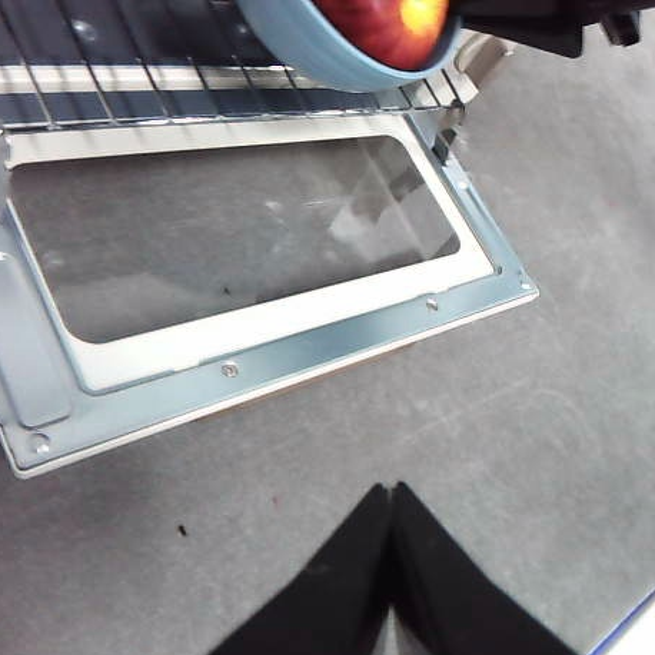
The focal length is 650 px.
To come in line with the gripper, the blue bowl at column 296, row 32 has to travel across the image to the right.
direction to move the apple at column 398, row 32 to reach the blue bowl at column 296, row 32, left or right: left
